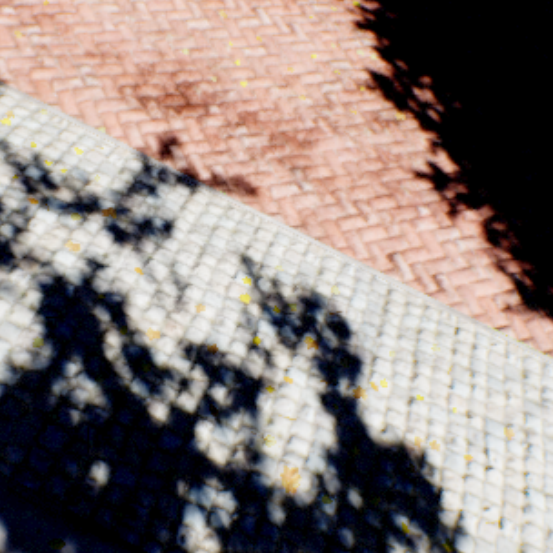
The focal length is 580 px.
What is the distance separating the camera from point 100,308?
4.45 meters

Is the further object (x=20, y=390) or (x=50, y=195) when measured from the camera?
(x=50, y=195)

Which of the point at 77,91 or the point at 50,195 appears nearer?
the point at 50,195

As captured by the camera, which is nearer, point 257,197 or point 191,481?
point 191,481

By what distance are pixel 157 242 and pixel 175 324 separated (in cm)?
85

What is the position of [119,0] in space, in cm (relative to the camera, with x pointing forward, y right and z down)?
(662, -187, -324)

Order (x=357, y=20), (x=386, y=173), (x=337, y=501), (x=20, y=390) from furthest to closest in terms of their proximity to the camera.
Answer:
(x=357, y=20), (x=386, y=173), (x=337, y=501), (x=20, y=390)

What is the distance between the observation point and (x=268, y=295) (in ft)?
17.1

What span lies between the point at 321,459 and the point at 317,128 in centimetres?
373

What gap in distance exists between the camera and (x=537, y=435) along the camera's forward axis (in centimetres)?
545

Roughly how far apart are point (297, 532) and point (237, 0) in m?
6.16

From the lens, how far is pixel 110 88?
595cm

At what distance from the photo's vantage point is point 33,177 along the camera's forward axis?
495 cm

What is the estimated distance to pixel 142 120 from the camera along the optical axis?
5882mm

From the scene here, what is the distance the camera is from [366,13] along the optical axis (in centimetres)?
800

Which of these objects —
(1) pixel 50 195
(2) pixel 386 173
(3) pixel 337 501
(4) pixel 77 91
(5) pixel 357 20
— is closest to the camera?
(3) pixel 337 501

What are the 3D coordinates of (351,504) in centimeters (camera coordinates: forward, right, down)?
(437, 52, 166)

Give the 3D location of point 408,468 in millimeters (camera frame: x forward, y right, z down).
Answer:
(4707, 983, 1481)

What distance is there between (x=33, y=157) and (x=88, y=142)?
1.91 ft

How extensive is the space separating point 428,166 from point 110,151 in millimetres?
3595

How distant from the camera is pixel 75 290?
4.45m

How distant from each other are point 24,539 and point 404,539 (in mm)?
2653

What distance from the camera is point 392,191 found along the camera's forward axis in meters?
6.53
